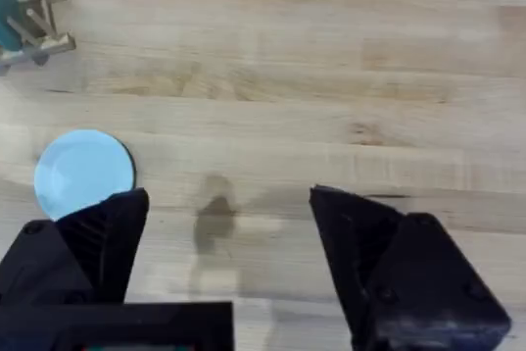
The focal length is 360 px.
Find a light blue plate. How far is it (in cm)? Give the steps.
Position in the image: (86, 168)
Edges: (34, 187), (126, 150)
Size in pixels = √((126 − 34)² + (187 − 150)²) = 99 px
Physical size ≈ 11.5 cm
Distance = focal length × physical size ÷ size in pixels = 360 × 11.5 ÷ 99 = 41.8 cm
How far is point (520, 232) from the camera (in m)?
0.395
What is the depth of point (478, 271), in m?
0.391
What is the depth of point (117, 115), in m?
0.429
